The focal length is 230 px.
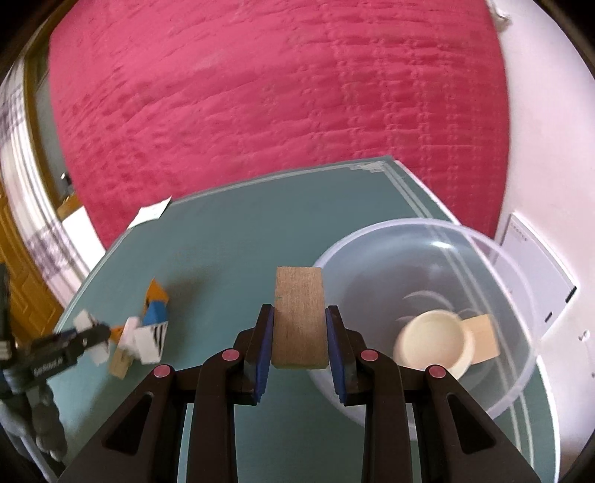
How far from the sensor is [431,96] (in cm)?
43.6

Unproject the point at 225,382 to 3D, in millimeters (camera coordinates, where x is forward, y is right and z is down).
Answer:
(64, -24, 43)

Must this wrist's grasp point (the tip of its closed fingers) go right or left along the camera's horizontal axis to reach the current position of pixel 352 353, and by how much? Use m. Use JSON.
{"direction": "right", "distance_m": 0.019}

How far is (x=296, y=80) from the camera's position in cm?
45.2

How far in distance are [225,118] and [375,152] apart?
1.342 feet

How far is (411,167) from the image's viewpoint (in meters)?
0.563

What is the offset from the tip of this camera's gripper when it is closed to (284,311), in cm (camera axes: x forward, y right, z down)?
(-1.4, -0.8, -0.6)

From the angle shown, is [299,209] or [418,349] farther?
[299,209]

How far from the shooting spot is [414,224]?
0.239 m

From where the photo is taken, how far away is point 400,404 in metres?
0.051

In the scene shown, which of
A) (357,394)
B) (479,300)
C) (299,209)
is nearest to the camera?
(357,394)

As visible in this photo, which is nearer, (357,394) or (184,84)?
(357,394)

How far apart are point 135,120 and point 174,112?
0.158 meters

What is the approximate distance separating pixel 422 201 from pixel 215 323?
353 mm

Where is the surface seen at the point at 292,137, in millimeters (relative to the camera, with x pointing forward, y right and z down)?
(547, -15, -297)

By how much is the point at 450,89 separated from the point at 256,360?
0.732 metres

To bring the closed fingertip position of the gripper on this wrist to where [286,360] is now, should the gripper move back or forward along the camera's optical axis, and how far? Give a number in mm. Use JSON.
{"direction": "back", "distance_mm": 29}

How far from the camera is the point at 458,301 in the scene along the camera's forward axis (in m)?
0.181

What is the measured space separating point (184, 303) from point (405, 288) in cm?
26.1

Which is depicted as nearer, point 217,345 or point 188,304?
point 217,345

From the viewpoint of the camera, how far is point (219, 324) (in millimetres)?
230

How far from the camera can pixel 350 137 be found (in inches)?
21.17

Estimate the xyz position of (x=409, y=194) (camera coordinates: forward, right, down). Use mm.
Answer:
(356, 193, -97)

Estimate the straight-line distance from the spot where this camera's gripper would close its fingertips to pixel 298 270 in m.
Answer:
0.026

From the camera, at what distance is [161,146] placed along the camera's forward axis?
1.806 ft

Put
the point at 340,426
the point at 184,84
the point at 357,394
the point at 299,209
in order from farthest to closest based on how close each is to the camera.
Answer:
the point at 184,84 > the point at 299,209 > the point at 340,426 > the point at 357,394

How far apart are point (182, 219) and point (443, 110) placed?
2.424 feet
